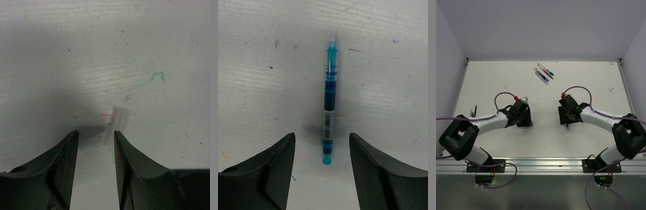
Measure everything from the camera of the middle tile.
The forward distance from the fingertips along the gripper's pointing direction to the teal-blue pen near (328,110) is 12 mm.
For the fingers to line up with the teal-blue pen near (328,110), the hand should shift 6 mm to the right.
